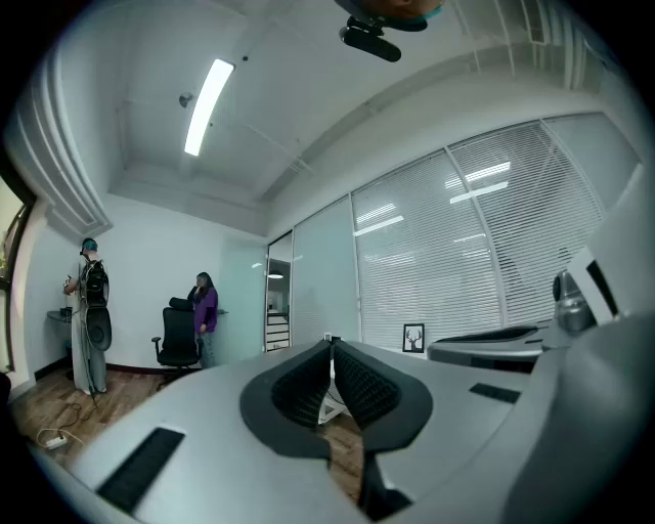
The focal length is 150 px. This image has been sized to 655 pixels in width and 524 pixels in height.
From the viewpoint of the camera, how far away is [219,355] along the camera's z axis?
1.941 meters

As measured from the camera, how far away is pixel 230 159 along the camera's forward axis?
2080 millimetres

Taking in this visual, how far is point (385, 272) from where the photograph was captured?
1.252 meters

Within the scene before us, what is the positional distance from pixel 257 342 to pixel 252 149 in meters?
3.288

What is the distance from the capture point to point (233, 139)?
5.754ft

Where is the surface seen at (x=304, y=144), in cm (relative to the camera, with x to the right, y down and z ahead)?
(-36.2, -174.9, 192.7)

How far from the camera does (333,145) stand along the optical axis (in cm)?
199.0

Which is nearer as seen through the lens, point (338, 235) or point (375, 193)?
point (375, 193)

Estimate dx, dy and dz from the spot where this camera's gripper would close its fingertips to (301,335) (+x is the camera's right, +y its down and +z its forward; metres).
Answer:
(-0.362, 0.864, 1.742)

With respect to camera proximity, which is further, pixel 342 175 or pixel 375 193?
pixel 342 175

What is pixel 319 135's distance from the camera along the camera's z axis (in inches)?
71.33

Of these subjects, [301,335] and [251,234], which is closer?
[301,335]

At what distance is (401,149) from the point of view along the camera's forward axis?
124.3cm

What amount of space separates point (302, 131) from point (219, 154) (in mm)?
1454

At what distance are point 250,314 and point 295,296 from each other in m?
1.124

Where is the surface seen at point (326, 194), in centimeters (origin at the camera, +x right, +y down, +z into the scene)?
(-2.8, -89.3, 190.5)

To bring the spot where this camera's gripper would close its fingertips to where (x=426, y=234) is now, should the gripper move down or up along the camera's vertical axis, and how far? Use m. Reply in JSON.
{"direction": "up", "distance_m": 0.273}

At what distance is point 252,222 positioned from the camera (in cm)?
286.3

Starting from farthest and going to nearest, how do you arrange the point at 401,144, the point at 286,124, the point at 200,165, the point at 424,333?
1. the point at 200,165
2. the point at 286,124
3. the point at 401,144
4. the point at 424,333

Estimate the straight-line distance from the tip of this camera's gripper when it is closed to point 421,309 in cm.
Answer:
114.6

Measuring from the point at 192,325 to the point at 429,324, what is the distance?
2756 millimetres

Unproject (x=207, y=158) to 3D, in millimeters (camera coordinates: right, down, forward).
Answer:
(-2071, -1797, 1909)

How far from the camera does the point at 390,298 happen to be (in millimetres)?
1183

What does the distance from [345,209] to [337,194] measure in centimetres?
26.5

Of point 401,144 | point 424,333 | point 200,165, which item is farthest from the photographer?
point 200,165

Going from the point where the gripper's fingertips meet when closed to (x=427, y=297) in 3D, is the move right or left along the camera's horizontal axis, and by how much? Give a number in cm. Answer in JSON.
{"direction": "right", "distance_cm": 69.6}

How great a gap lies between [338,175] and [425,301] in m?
1.722
